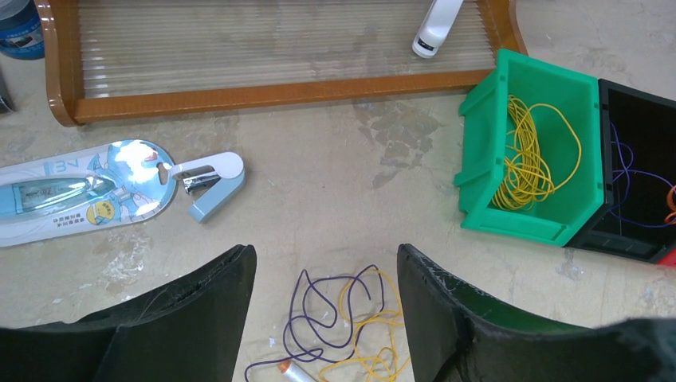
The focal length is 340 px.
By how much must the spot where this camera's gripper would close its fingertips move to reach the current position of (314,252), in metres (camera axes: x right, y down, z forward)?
(-0.021, 0.033, 0.191)

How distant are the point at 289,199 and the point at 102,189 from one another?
169 mm

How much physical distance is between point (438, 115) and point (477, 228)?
0.14 metres

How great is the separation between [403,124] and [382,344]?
237mm

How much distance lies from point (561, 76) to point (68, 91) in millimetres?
476

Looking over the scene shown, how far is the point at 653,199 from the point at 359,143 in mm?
347

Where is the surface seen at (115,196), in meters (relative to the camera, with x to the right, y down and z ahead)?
(-0.208, 0.002, 0.310)

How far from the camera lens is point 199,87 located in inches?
13.85

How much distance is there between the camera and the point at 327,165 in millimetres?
363

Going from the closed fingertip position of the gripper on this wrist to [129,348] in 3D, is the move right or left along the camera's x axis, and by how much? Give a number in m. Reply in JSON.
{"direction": "left", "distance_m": 0.030}

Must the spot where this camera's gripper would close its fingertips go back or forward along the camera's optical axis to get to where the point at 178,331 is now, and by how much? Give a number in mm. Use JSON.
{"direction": "back", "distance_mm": 70}

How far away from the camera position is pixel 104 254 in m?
0.30

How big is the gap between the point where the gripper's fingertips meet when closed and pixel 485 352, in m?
0.09

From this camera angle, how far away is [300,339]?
1.047ft

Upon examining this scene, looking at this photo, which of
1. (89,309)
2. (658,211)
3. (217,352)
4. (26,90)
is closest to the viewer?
(217,352)

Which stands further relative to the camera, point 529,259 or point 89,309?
point 529,259

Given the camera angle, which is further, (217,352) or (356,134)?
(356,134)

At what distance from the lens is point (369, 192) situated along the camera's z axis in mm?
366

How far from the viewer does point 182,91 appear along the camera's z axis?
32.4 centimetres

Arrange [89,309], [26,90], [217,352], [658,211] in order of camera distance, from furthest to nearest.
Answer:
[658,211] > [26,90] > [89,309] > [217,352]

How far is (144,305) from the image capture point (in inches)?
3.09

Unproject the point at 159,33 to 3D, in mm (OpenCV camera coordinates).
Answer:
(-193, -169, 356)

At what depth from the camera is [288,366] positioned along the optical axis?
0.31 metres

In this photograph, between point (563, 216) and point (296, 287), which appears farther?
point (563, 216)

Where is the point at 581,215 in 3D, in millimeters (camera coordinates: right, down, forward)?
(239, 21, 341)

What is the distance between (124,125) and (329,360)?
29.4cm

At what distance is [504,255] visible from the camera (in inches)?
15.04
